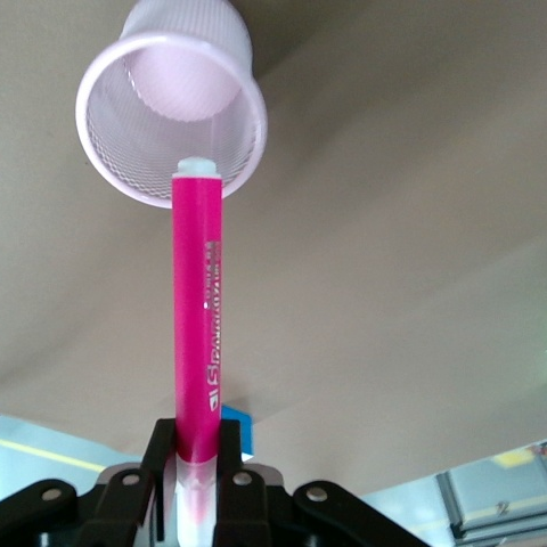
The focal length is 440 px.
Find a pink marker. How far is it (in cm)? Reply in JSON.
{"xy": [196, 181], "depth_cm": 12.3}
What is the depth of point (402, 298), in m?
0.442
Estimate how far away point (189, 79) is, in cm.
27.8
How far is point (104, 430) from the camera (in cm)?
66.1
